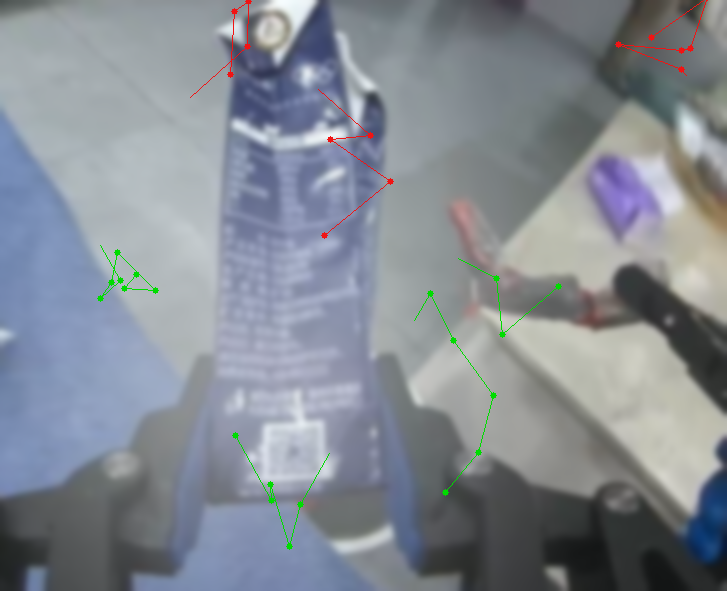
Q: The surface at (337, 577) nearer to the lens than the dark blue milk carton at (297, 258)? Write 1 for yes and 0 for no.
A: 0
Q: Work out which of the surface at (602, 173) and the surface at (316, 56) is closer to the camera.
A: The surface at (316, 56) is in front.
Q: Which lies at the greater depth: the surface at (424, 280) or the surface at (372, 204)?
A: The surface at (424, 280) is further away.
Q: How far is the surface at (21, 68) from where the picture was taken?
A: The depth is 1.035 meters.
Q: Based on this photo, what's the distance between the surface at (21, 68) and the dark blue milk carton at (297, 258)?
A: Around 1.415 meters.
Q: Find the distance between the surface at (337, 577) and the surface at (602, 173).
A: approx 0.703 meters
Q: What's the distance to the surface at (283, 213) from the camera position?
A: 0.118 meters.
